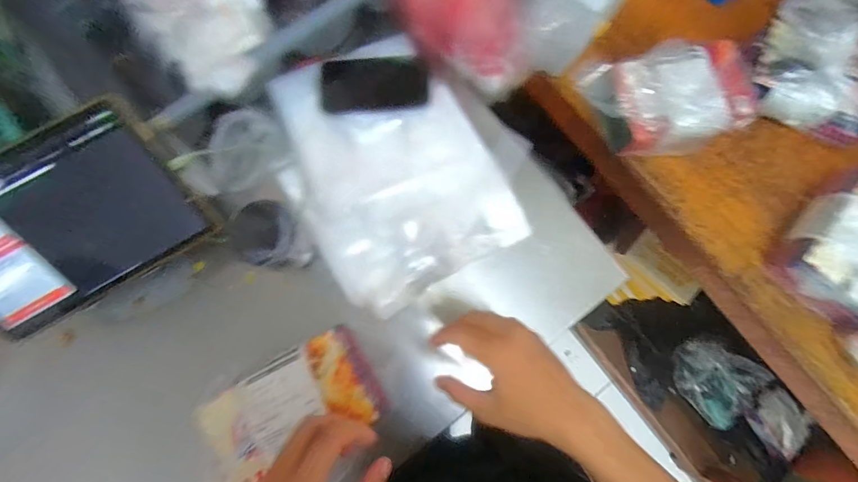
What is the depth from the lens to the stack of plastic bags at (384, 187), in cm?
49.3
